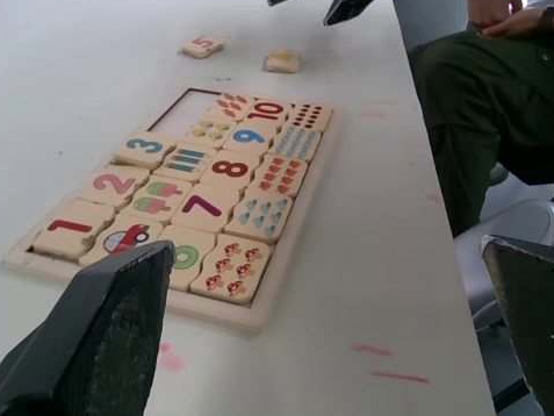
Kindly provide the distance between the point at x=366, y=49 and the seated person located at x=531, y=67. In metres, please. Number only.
0.594
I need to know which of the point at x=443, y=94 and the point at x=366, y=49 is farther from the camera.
point at x=443, y=94
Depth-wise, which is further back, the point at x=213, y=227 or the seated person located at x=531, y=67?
seated person located at x=531, y=67
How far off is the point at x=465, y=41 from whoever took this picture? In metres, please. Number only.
0.876
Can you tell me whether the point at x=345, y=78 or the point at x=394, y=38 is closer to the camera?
point at x=345, y=78
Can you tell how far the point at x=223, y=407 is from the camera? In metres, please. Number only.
0.166
